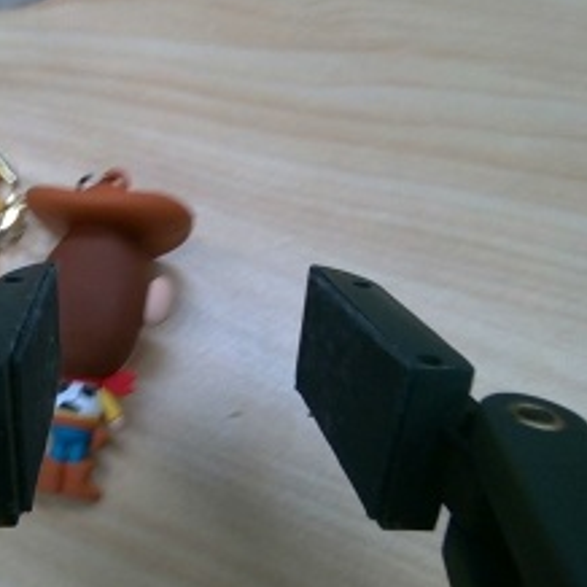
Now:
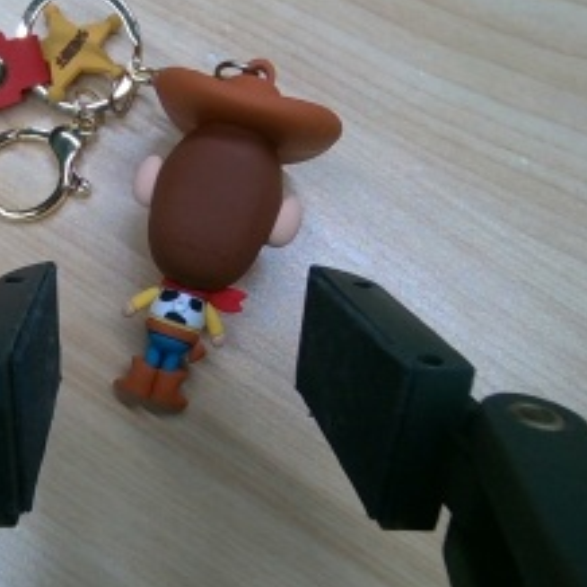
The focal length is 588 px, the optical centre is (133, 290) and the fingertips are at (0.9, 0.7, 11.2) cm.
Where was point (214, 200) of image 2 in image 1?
[86, 291]
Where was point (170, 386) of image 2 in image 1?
[81, 477]
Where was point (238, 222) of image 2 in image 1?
[113, 307]
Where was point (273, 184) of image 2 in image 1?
[142, 270]
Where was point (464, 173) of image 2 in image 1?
[332, 235]
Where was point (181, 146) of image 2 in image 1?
[56, 251]
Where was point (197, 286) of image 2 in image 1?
[90, 373]
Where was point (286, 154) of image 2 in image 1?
[150, 244]
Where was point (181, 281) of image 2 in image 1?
[74, 371]
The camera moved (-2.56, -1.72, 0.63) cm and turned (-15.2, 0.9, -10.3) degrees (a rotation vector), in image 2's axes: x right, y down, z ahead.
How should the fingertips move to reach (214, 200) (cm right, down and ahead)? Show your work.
Same point in image 1: (86, 291)
Lens distortion: small
With the camera's turn undone = (86, 291) rotated by (15.2, -0.9, 10.3) degrees = (90, 122)
Disparity in x = 90 - 214 = -124 px
Pixels from centre = 90 - 133 = -43 px
Depth = (focal length * move right - pixels from centre * move ahead) / disparity = (588 * (-2.56) - (-43) * 0.63) / (-124) = (-1505.28 - (-27.09)) / (-124) = -1478.19 / (-124) = 11.9 cm
Right of the camera = (x - centre x) * depth / focal length = (214 - 133) * 11.9 / 588 = 1.6 cm
Down from the camera = (y - centre y) * depth / focal length = (200 - 290) * 11.9 / 588 = -1.8 cm
From the fingertips = (right, down, depth) - fingertips = (1.6, -1.8, 11.9) - (0.9, 0.7, 11.2) = (0.7, -2.5, 0.7) cm
Between the fingers? no
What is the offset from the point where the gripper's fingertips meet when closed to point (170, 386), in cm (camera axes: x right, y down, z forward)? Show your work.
Same point in image 1: (81, 477)
Lens distortion: small
With the camera's turn undone = (81, 477) rotated by (15.2, -0.9, 10.3) degrees = (57, 304)
Disparity in x = 57 - 170 = -113 px
Pixels from centre = 57 - 133 = -76 px
Depth = (focal length * move right - pixels from centre * move ahead) / disparity = (588 * (-2.56) - (-76) * 0.63) / (-113) = (-1505.28 - (-47.88)) / (-113) = -1457.4 / (-113) = 12.9 cm
Right of the camera = (x - centre x) * depth / focal length = (170 - 133) * 12.9 / 588 = 0.8 cm
Down from the camera = (y - centre y) * depth / focal length = (386 - 290) * 12.9 / 588 = 2.1 cm
From the fingertips = (right, down, depth) - fingertips = (0.8, 2.1, 12.9) - (0.9, 0.7, 11.2) = (-0.1, 1.4, 1.7) cm
Between the fingers? no
